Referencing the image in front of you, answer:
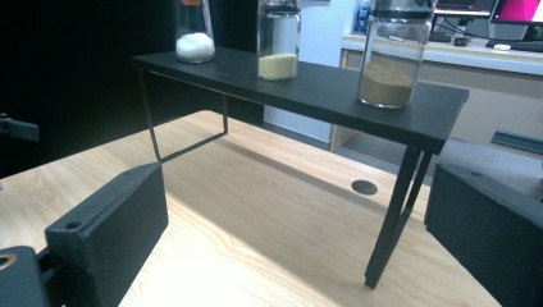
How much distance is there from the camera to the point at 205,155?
0.659 meters

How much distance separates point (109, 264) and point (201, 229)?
1.272 ft

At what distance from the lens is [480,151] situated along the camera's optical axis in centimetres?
194.9

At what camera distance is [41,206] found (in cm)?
48.0

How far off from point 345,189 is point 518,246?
492 millimetres

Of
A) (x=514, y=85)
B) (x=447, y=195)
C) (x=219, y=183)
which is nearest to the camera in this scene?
(x=447, y=195)

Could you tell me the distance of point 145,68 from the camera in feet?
1.664

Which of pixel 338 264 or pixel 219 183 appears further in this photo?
pixel 219 183

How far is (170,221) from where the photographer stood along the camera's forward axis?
45.1 centimetres

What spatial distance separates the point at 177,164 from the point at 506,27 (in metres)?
1.779

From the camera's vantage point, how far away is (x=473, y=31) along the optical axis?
164.2 centimetres

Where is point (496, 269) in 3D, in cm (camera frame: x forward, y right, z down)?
(7.0, 5.7, 2.9)

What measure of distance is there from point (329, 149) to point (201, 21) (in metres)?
1.638

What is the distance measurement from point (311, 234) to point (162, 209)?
37.6 cm

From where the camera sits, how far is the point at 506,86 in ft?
3.906

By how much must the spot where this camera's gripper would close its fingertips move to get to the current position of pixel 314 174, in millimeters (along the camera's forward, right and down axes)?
(480, 82, 37)

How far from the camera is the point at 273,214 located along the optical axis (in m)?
0.473

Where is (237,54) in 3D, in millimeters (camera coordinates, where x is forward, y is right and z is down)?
(588, -71, -210)

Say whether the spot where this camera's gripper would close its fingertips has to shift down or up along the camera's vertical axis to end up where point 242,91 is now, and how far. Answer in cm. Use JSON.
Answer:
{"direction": "up", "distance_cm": 9.0}

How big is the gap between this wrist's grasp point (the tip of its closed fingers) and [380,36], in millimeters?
245

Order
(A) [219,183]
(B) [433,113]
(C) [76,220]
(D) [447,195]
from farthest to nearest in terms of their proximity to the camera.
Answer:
(A) [219,183] > (B) [433,113] > (D) [447,195] > (C) [76,220]

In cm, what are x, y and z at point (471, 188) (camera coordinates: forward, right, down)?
(7.7, 5.5, 1.0)

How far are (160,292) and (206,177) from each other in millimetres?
267

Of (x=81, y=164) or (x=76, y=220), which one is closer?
(x=76, y=220)

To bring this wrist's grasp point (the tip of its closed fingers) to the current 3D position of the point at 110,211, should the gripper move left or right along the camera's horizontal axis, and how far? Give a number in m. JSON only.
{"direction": "left", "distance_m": 0.047}

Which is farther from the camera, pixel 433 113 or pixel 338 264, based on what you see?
pixel 338 264

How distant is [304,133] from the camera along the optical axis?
2092 mm
